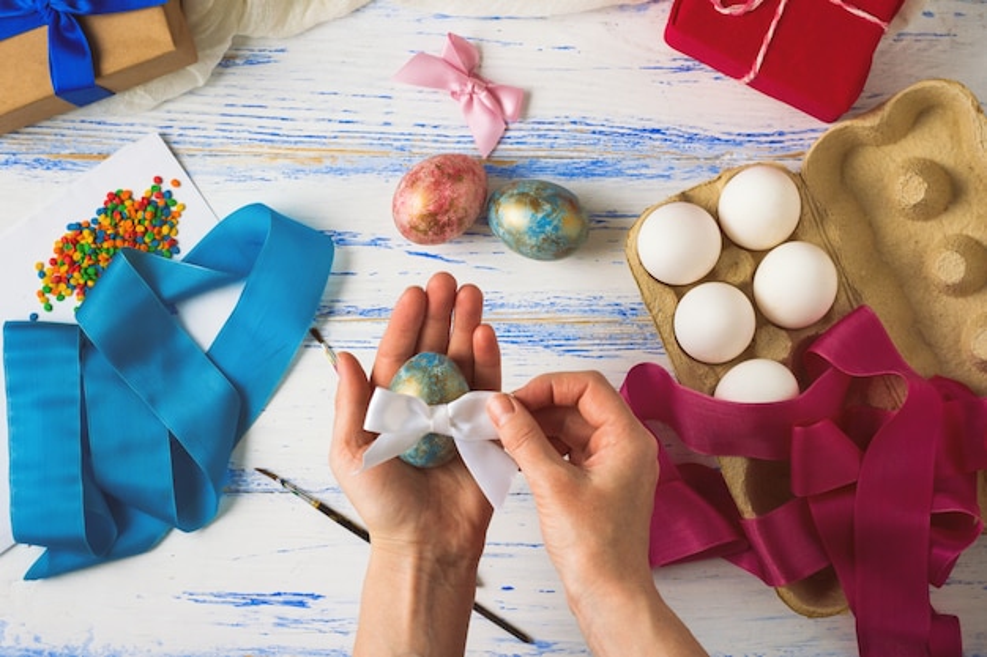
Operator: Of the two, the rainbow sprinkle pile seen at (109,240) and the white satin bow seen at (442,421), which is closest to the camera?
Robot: The white satin bow.
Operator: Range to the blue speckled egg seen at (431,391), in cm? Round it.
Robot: 63 centimeters.
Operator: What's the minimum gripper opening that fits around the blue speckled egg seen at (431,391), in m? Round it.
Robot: 0.04 meters.
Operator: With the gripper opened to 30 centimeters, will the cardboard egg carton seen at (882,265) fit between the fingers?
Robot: Yes.
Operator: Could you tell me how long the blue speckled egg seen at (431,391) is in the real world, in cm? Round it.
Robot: 6 centimeters.
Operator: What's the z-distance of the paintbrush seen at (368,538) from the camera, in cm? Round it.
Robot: 74 centimeters.
